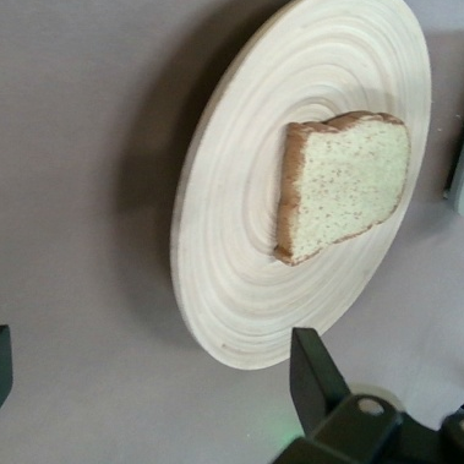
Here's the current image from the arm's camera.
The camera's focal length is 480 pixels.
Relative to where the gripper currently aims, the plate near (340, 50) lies 12.5 cm right and 13.5 cm up.
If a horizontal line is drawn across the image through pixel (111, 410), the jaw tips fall above it.
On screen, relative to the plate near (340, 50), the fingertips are lower.
